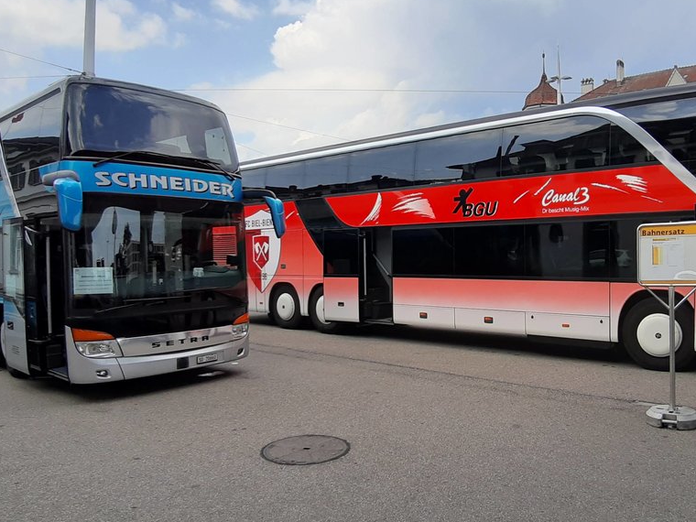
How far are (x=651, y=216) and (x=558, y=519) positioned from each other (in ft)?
20.6

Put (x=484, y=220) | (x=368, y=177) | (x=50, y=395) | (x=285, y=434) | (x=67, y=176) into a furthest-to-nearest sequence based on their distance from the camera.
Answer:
(x=368, y=177) > (x=484, y=220) > (x=50, y=395) > (x=67, y=176) > (x=285, y=434)

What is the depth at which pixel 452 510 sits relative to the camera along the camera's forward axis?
4.15 meters

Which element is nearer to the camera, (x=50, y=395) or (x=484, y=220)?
(x=50, y=395)

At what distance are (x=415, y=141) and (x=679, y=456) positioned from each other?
847 cm

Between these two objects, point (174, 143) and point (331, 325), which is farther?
point (331, 325)

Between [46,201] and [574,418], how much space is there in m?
6.81

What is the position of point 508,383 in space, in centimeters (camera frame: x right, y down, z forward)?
(225, 171, 831)

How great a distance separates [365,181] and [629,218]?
19.3ft

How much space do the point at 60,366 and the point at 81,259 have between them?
66.6 inches

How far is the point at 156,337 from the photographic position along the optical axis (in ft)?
26.4

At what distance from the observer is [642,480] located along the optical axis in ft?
15.0

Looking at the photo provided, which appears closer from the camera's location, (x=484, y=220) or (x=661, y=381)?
(x=661, y=381)

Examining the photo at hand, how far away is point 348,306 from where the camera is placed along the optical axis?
13729mm

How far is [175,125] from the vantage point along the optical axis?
855cm

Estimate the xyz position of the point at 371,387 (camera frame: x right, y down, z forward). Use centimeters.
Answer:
(33, 173, 824)

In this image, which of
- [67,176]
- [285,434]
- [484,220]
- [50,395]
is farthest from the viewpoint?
[484,220]

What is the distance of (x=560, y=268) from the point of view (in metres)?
9.95

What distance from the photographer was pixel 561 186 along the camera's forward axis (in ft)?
32.4

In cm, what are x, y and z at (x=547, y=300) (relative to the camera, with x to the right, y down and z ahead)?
(341, 68, 1013)

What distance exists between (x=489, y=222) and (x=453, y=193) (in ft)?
3.28

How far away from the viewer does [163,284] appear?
813 cm

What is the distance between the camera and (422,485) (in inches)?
182
